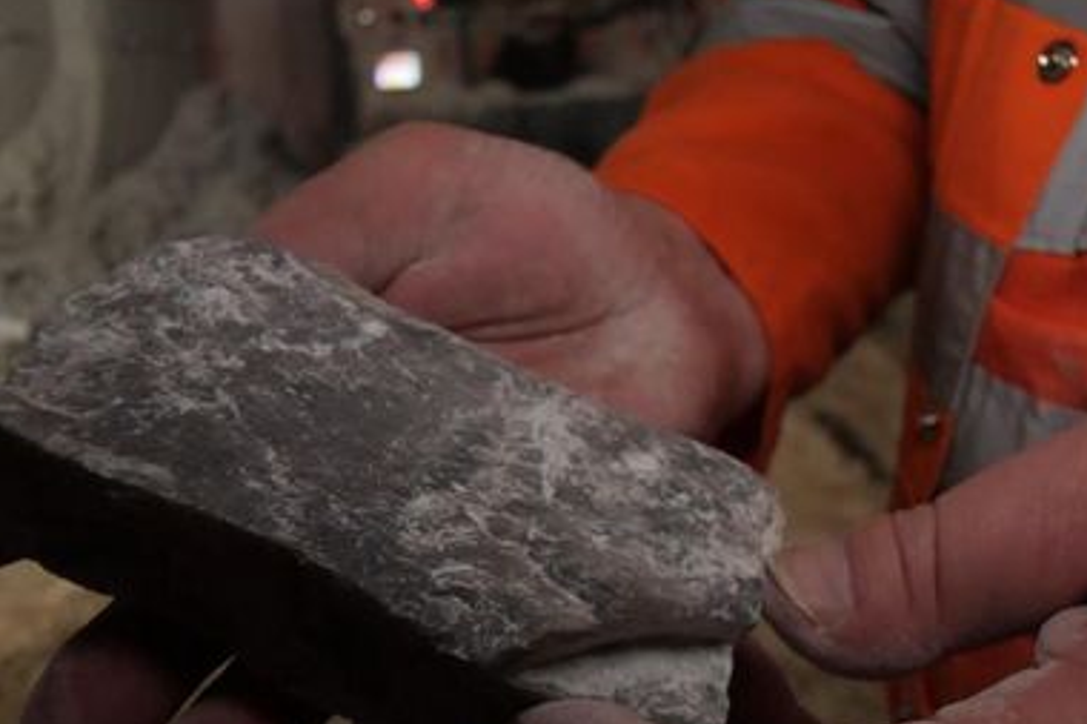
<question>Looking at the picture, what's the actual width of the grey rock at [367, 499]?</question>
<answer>5.4 cm</answer>
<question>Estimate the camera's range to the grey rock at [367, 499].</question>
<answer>23.6 cm</answer>
